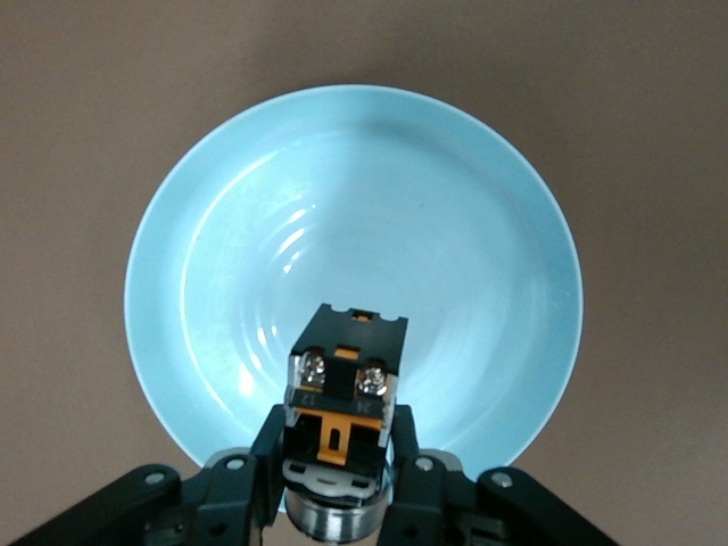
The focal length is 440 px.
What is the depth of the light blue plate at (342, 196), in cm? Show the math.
True span ≈ 18.0 cm
Opposite edges: (128, 266), (581, 289)
Span in the image = √((581 − 128)² + (289 − 266)²) = 454 px
Distance = focal length × true span / span in the image = 440 × 18.0 / 454 = 17.4 cm
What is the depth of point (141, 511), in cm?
9.9
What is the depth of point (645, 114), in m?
0.181
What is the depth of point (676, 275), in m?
0.196
